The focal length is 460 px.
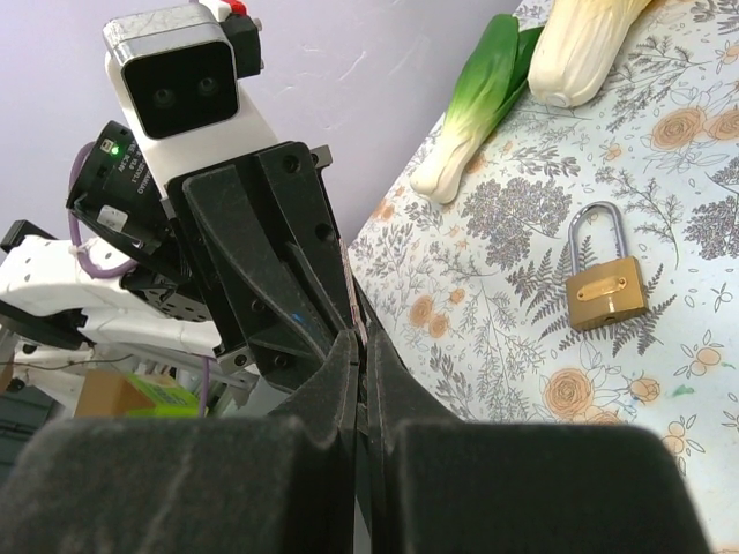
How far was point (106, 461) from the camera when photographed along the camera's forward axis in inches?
1.29

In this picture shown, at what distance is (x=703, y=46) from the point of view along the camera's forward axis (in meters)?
0.385

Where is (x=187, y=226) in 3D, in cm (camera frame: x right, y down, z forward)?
(-7.7, -2.3, 19.1)

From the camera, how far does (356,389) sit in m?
0.097

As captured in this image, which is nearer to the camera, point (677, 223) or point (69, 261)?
point (677, 223)

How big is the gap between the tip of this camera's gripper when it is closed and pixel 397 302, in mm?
438

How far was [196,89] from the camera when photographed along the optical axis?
17.9 cm

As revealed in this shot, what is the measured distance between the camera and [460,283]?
1.662 ft

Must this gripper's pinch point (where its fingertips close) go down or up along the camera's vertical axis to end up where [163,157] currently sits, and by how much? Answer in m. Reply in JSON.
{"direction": "up", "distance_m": 0.071}

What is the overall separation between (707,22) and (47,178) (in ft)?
2.515

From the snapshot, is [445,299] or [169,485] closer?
[169,485]

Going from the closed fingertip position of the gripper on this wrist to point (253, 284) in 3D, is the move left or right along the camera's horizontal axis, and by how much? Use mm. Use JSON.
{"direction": "left", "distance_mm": 44}

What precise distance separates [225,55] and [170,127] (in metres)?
0.038

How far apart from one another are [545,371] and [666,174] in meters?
0.187

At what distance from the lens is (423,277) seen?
566 millimetres

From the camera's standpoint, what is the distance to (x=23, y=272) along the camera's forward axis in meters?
0.395

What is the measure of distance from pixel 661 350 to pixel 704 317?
34 mm

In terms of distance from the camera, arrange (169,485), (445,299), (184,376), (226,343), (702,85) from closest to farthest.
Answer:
(169,485) → (226,343) → (702,85) → (445,299) → (184,376)

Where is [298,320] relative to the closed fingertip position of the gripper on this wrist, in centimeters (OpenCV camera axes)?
(-2.5, -0.5, 2.1)

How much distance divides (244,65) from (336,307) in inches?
4.26

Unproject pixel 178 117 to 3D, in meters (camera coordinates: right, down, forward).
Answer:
(-0.079, -0.068, 0.185)

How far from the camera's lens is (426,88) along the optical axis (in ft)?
2.376

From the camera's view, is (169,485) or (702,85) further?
(702,85)

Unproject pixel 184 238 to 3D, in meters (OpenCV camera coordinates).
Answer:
(-0.081, -0.019, 0.198)

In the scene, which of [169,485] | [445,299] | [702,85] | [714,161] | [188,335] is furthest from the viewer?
[445,299]

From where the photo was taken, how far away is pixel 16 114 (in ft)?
1.847
